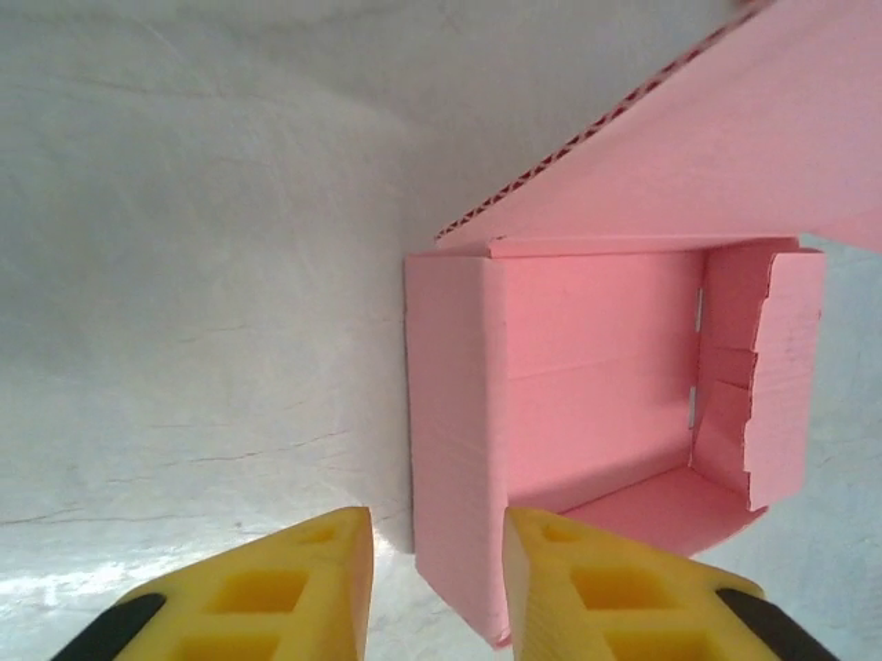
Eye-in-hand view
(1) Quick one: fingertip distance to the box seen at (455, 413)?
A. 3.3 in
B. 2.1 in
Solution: B
